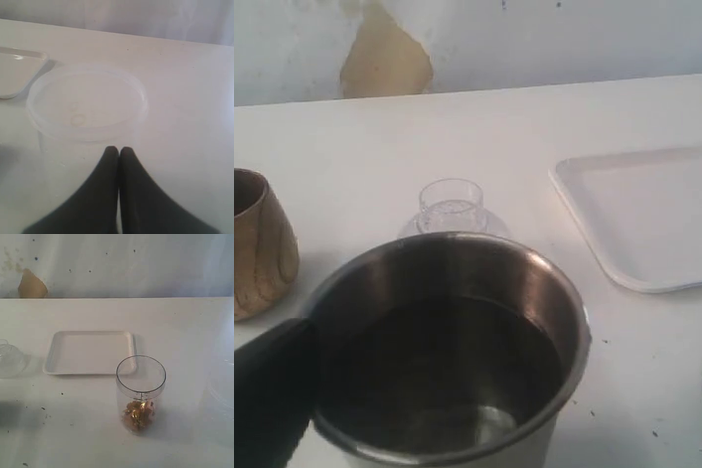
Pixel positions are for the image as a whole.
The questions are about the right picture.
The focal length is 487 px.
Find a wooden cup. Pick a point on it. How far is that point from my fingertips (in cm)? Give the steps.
Where the fingertips would meet: at (514, 347), depth ≈ 12.0 cm
Wooden cup: at (235, 243), depth ≈ 27.4 cm
Ahead = object depth − fingertip depth = 27.4 − 12.0 = 15.4 cm
Right of the fingertips ≈ -15.2 cm
Down from the fingertips ≈ -1.7 cm
Distance = √(ahead² + right² + down²) = √(15.4² + (-15.2)² + (-1.7)²) = 21.7 cm
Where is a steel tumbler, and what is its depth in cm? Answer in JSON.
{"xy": [450, 359], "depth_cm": 19.4}
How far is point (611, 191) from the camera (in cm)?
43.4
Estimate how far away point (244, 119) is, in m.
0.546
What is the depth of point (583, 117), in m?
0.575
